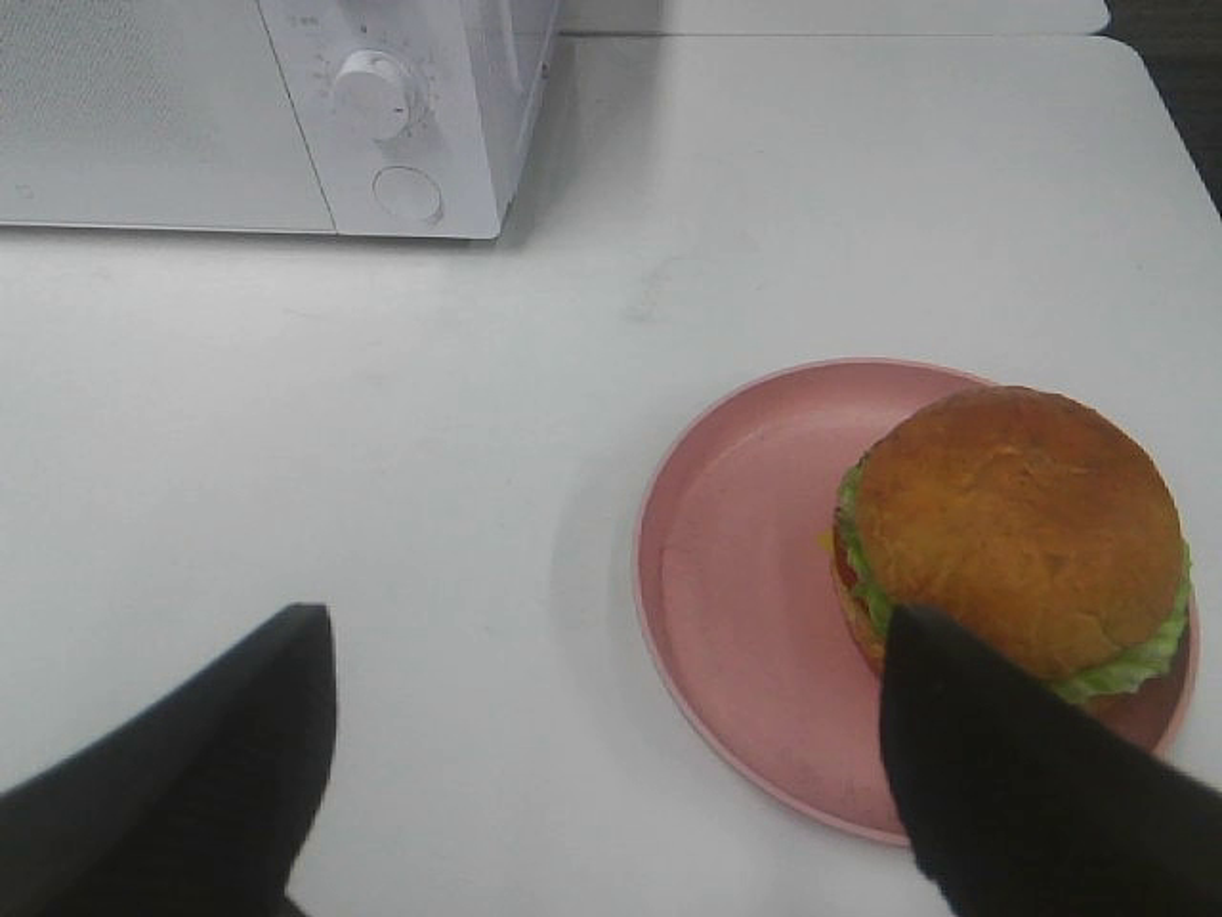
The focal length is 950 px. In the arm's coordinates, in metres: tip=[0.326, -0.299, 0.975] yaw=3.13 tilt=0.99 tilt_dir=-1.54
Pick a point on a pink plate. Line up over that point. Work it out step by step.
Pink plate: at (736, 575)
Going straight down, the gripper lands: below the image
Gap right in the image: about 0.045 m
Gap up in the image: about 0.137 m
Image right, in the arm's axes = (cos(yaw), sin(yaw)) = (cos(3.13), sin(3.13)) = (-1.000, 0.012)
Image up, in the arm's axes = (-sin(yaw), cos(yaw)) = (-0.012, -1.000)
Move = gap right * image right + gap up * image up = 0.045 * (-1.000, 0.012) + 0.137 * (-0.012, -1.000) = (-0.047, -0.136) m
Target = tip + move = (0.326, -0.299) + (-0.047, -0.136) = (0.279, -0.435) m
Distance to move = sqrt((-0.047)^2 + (-0.136)^2) = 0.144 m
Lined up to begin with (within 0.02 m)? 0.144 >= 0.02, so no
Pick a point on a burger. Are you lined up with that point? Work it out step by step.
Burger: at (1011, 537)
Going straight down, the gripper lands: below the image
Gap right in the image: about 0.122 m
Gap up in the image: about 0.102 m
Image right, in the arm's axes = (cos(yaw), sin(yaw)) = (cos(3.13), sin(3.13)) = (-1.000, 0.012)
Image up, in the arm's axes = (-sin(yaw), cos(yaw)) = (-0.012, -1.000)
Move = gap right * image right + gap up * image up = 0.122 * (-1.000, 0.012) + 0.102 * (-0.012, -1.000) = (-0.123, -0.101) m
Target = tip + move = (0.326, -0.299) + (-0.123, -0.101) = (0.203, -0.400) m
Distance to move = sqrt((-0.123)^2 + (-0.101)^2) = 0.159 m
Lined up (within 0.02 m)? 0.159 >= 0.02, so no
